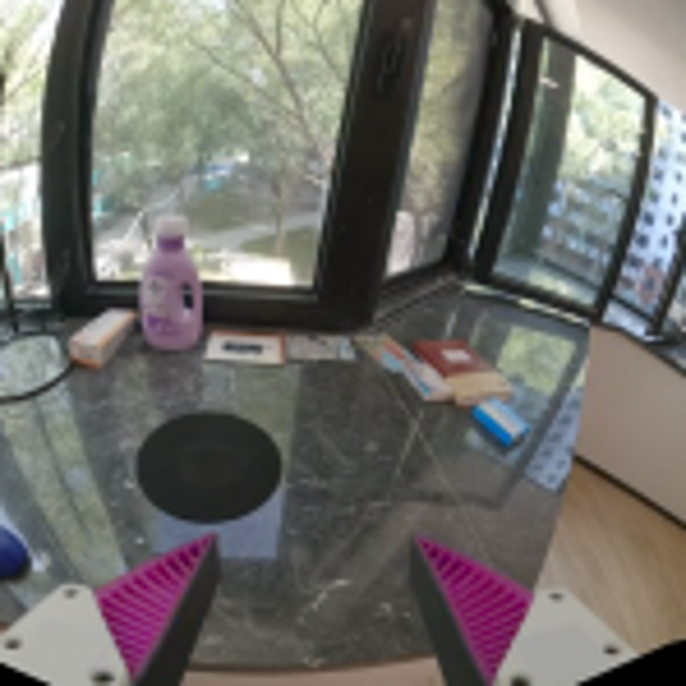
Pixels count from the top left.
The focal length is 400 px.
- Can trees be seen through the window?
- Yes, there are trees outside.
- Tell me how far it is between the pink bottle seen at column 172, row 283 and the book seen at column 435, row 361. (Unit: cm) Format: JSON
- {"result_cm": 57.0}
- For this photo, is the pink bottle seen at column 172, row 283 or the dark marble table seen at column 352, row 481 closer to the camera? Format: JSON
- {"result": "dark marble table"}
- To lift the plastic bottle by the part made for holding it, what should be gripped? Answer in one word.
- Handle
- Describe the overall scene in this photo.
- A dark, shiny stone surface sits beside large black-framed windows, with a purple bottle, some small boxes and flat items along its back and a round black mat nearer the front. Trees and buildings can be seen outside. Two gripper fingers with pink ridged faces reach in from the bottom.
